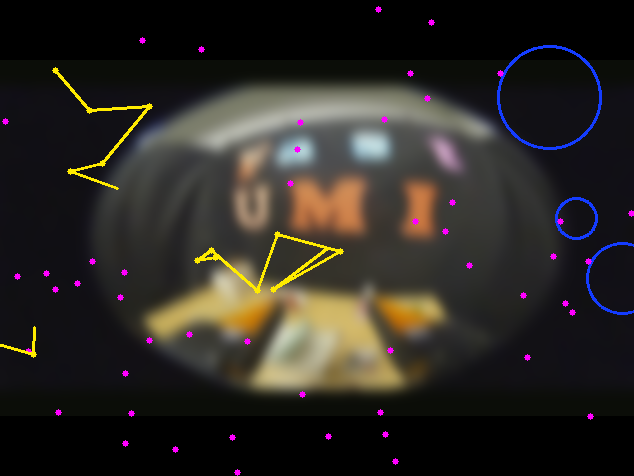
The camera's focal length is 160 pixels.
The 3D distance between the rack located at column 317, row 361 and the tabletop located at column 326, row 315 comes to 26.3 cm.
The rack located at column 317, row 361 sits 33.8 cm from the camera.
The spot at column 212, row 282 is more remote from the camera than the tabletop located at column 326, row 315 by 33.5 cm.
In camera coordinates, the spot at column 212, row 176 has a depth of 83.6 cm.
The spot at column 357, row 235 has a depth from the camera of 68.2 cm.
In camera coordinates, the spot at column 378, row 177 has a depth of 59.6 cm.
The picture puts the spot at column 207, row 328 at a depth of 6.4 cm.
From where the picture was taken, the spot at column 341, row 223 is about 69.1 cm away.
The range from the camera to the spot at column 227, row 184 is 83.3 cm.
